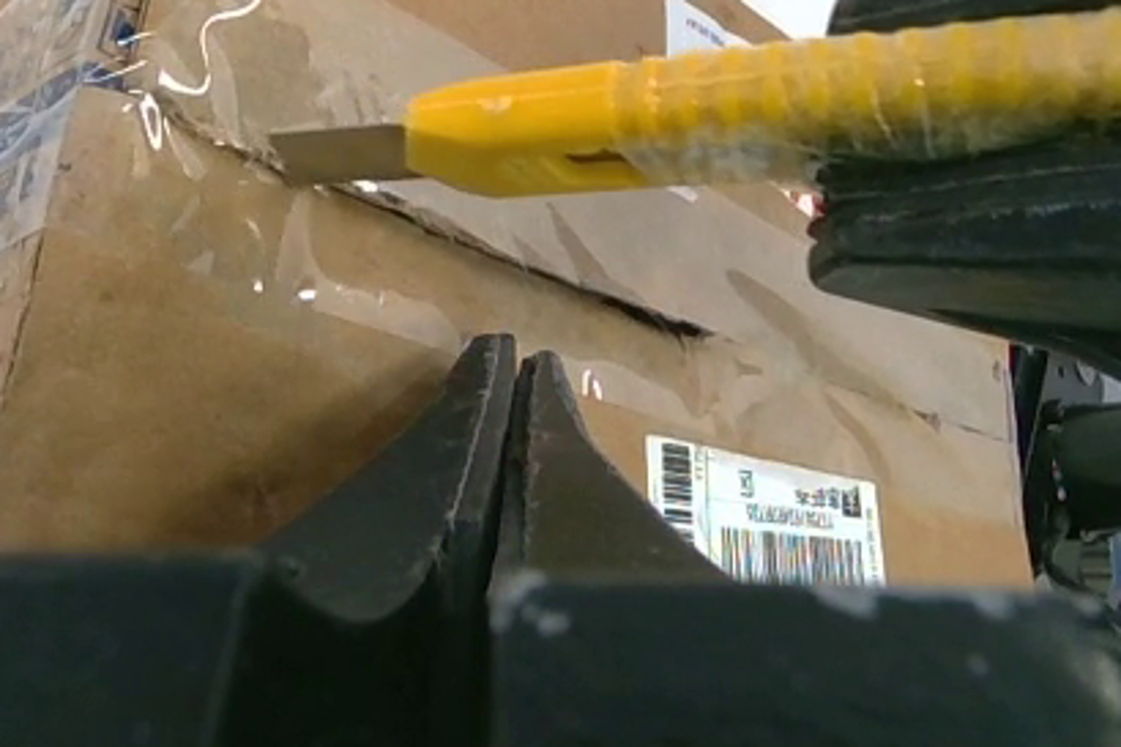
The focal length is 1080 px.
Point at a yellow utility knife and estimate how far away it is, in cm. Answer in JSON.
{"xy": [947, 91], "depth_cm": 8.9}
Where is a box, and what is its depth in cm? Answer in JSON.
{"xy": [107, 343], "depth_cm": 10.9}
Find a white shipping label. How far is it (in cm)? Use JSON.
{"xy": [769, 521], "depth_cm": 19.1}
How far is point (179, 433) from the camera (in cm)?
11.3
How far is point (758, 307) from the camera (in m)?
0.201
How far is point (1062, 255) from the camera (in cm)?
9.6
